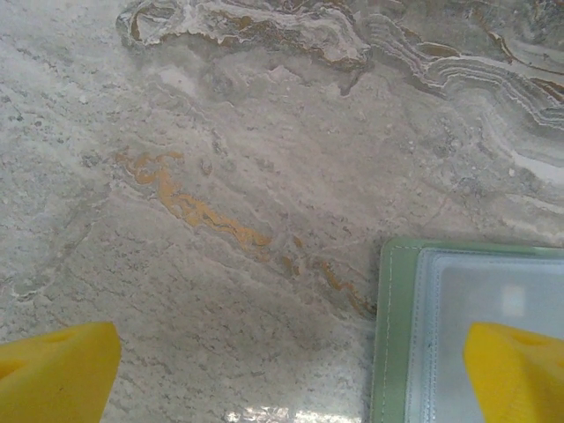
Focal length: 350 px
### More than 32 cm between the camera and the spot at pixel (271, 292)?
nope

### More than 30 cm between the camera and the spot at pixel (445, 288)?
nope

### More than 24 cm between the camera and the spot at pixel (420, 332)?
nope

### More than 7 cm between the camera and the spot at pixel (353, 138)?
yep

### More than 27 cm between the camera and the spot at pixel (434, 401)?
nope

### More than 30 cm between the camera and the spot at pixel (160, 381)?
nope

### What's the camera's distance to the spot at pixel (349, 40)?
14.1 cm

